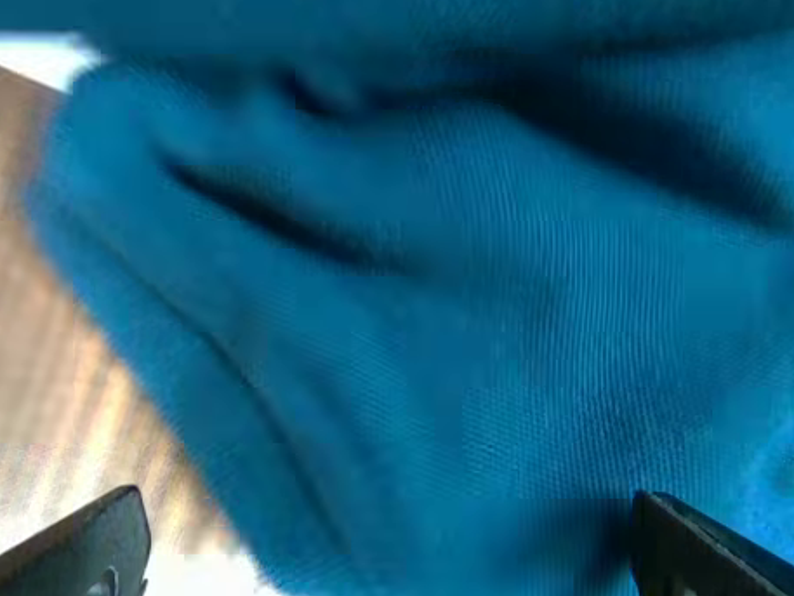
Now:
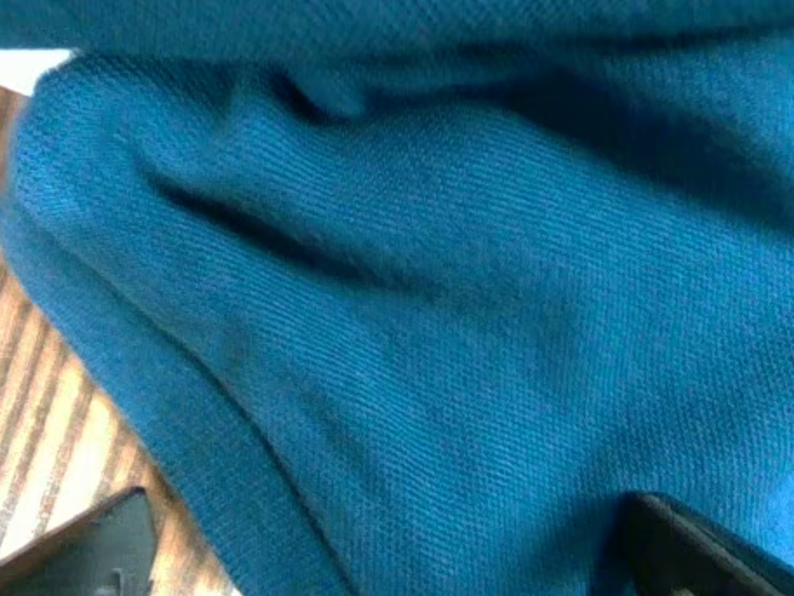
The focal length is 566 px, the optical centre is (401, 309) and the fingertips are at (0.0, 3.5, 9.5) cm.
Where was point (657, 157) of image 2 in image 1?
[631, 152]
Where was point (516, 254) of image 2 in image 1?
[503, 240]
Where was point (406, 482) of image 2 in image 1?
[399, 453]
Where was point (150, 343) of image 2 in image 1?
[164, 318]
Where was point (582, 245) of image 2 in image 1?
[565, 232]
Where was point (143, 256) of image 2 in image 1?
[161, 238]
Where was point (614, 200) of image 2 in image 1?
[593, 191]
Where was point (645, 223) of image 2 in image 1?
[621, 212]
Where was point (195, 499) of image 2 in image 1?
[204, 462]
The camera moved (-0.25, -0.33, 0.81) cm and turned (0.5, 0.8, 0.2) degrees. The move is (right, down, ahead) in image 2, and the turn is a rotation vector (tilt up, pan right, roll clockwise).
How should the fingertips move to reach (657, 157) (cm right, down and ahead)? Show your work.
Match in image 1: (631, 152)
Lens distortion: small
With the camera's turn undone = (631, 152) rotated by (-0.5, -0.8, -0.2) degrees = (621, 157)
Disparity in x = 621 − 657 = -36 px
Pixels from centre = 621 − 401 = 220 px
Depth = (focal length × move right − pixels from centre × move ahead) ÷ disparity = (566 × (-0.25) − 220 × 0.81) ÷ (-36) = (-141.5 − 178.2) ÷ (-36) = -319.7 ÷ (-36) = 8.9 cm
Right of the camera = (x − centre x) × depth ÷ focal length = (657 − 401) × 8.9 ÷ 566 = 4.0 cm
Down from the camera = (y − centre y) × depth ÷ focal length = (157 − 309) × 8.9 ÷ 566 = -2.4 cm
From the fingertips = (right, down, depth) − fingertips = (4.0, -2.4, 8.9) − (0.0, 3.5, 9.5) = (4.0, -5.9, -0.6) cm
Would the fingertips close on that exact spot? no
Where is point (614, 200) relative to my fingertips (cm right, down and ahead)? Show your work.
Match in image 1: (593, 191)
Lens distortion: small
With the camera's turn undone = (593, 191) rotated by (-0.5, -0.8, -0.2) degrees = (583, 196)
Disparity in x = 583 − 614 = -31 px
Pixels from centre = 583 − 401 = 182 px
Depth = (focal length × move right − pixels from centre × move ahead) ÷ disparity = (566 × (-0.25) − 182 × 0.81) ÷ (-31) = (-141.5 − 147.42) ÷ (-31) = -288.92 ÷ (-31) = 9.3 cm
Right of the camera = (x − centre x) × depth ÷ focal length = (614 − 401) × 9.3 ÷ 566 = 3.5 cm
Down from the camera = (y − centre y) × depth ÷ focal length = (200 − 309) × 9.3 ÷ 566 = -1.8 cm
From the fingertips = (right, down, depth) − fingertips = (3.5, -1.8, 9.3) − (0.0, 3.5, 9.5) = (3.5, -5.3, -0.2) cm
Would the fingertips close on that exact spot? no
